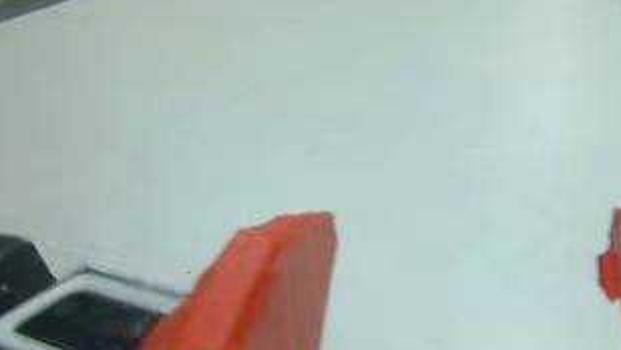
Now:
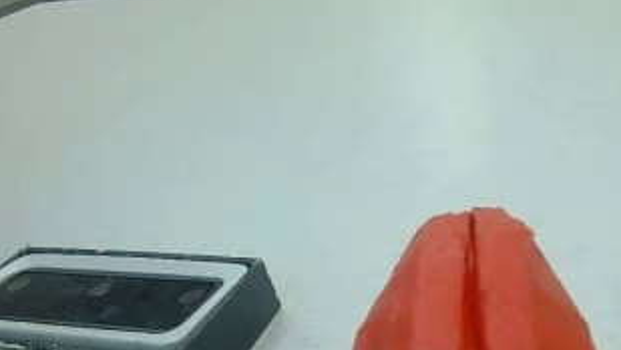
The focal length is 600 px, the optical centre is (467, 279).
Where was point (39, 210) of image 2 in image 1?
[113, 208]
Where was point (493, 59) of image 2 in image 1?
[577, 103]
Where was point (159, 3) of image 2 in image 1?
out of view
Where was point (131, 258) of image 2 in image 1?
[172, 298]
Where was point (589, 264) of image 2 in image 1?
out of view
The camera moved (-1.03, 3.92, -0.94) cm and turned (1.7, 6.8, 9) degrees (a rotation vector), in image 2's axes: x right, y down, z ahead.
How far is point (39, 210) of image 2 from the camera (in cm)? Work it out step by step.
In image 1: (113, 208)
Lens distortion: small
With the camera's turn undone = (113, 208) rotated by (-1.7, -6.8, -9) degrees = (4, 287)
Parallax in y = 287 − 210 = 77 px
Pixels from centre = 287 − 279 = 8 px
Depth = (focal length × move down − pixels from centre × move ahead) ÷ parallax = (600 × 3.92 − 8 × (-0.94)) ÷ 77 = (2352 − (-7.52)) ÷ 77 = 2359.52 ÷ 77 = 30.6 cm
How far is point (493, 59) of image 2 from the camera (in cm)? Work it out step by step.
In image 1: (577, 103)
Lens distortion: small
With the camera's turn undone = (577, 103) rotated by (-1.7, -6.8, -9) degrees = (478, 115)
Parallax in y = 115 − 59 = 56 px
Pixels from centre = 115 − 279 = -164 px
Depth = (focal length × move down − pixels from centre × move ahead) ÷ parallax = (600 × 3.92 − (-164) × (-0.94)) ÷ 56 = (2352 − 154.16) ÷ 56 = 2197.84 ÷ 56 = 39.2 cm
